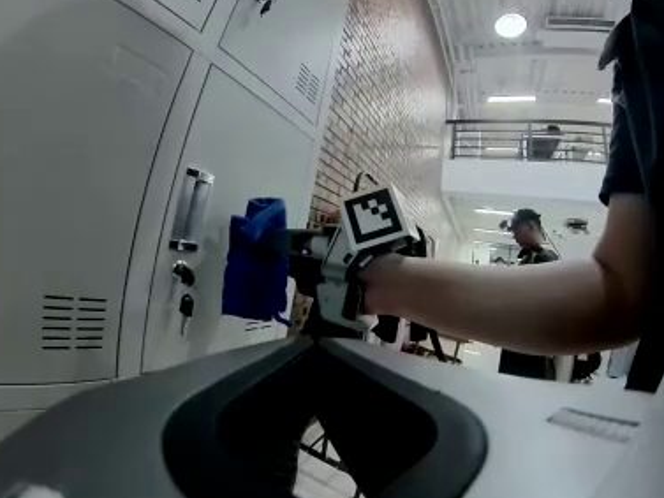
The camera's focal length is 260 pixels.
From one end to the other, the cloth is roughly 16.1 centimetres.
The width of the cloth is 7.8 centimetres.
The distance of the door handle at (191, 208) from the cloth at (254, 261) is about 10.6 centimetres.
